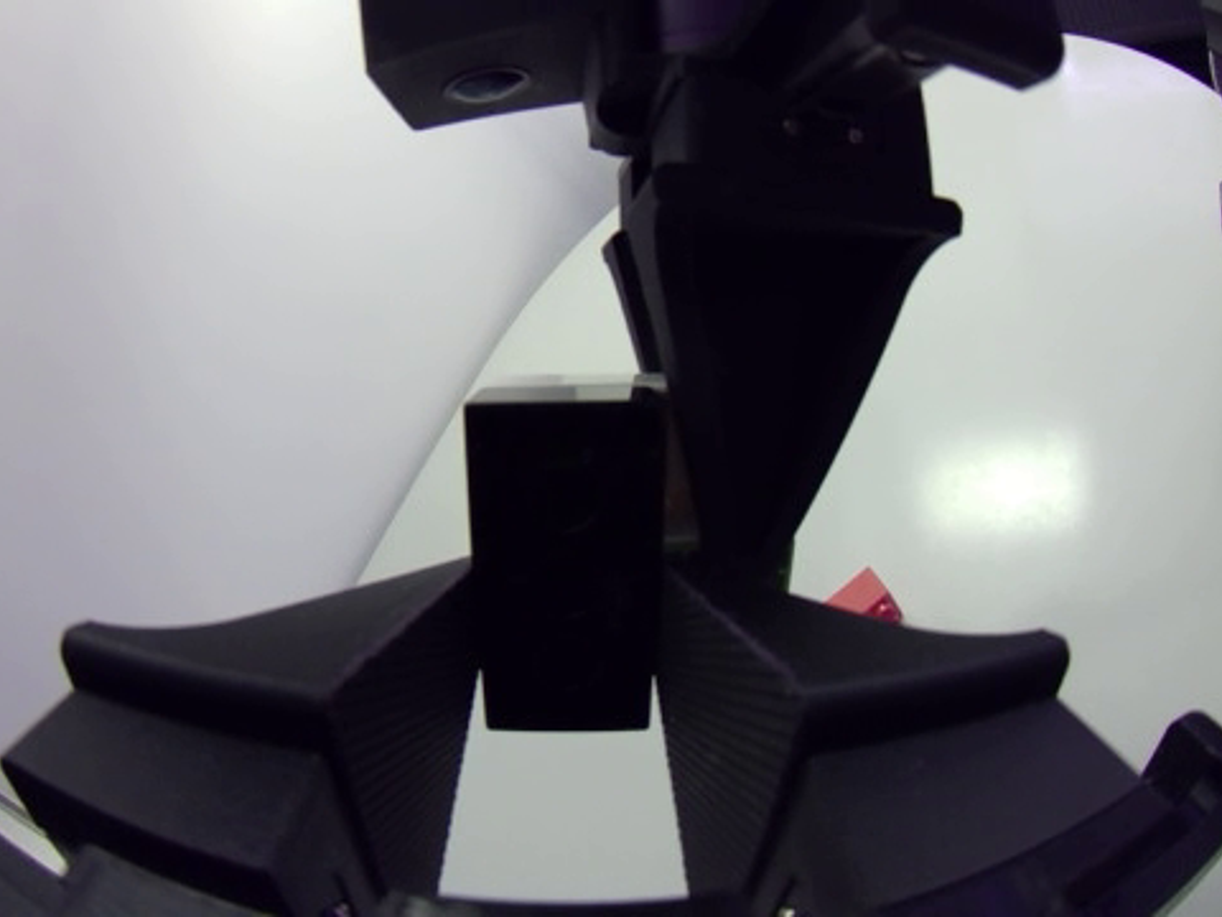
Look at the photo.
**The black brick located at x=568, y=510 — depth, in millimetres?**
approx. 89 millimetres

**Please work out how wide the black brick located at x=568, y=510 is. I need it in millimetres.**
approx. 29 millimetres

